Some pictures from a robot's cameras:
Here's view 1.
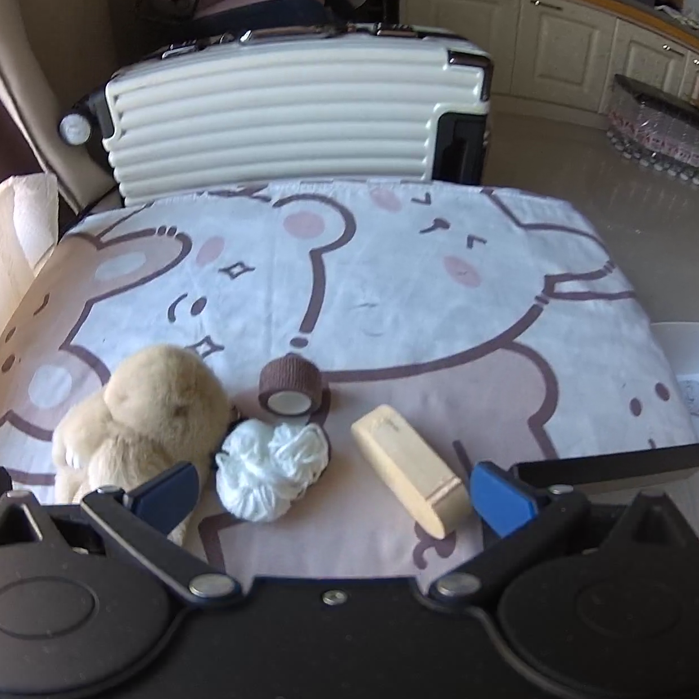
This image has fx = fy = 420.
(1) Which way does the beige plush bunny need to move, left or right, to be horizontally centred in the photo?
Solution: right
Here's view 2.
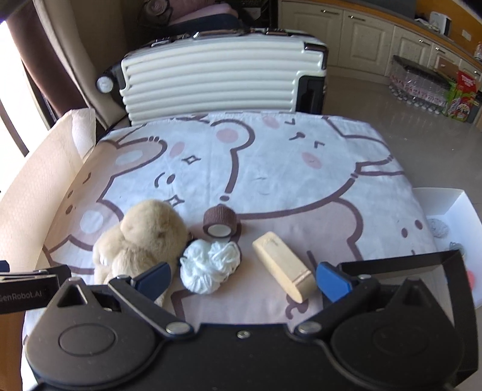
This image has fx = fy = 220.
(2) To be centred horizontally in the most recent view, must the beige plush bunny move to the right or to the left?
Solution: right
